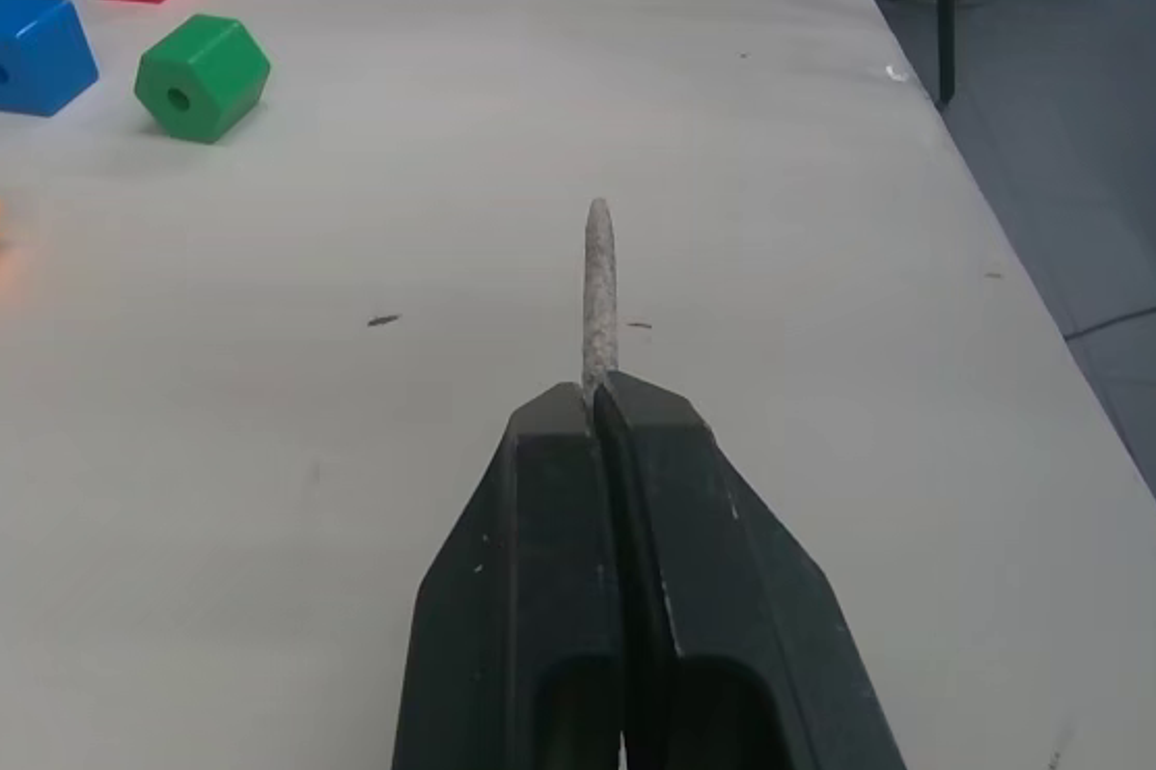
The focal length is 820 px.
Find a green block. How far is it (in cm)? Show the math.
Pixel: (202, 77)
Endpoints: (156, 117), (250, 38)
Size in pixels = sqrt((250 - 156)^2 + (117 - 38)^2) = 123 px
Actual size: about 3.8 cm
Depth = focal length * actual size / size in pixels = 820 * 3.8 / 123 = 25.3 cm
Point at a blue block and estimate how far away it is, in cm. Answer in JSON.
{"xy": [17, 46], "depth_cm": 25.5}
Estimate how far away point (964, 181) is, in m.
0.245
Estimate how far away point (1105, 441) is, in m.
0.173
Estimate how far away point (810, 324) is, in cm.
20.0
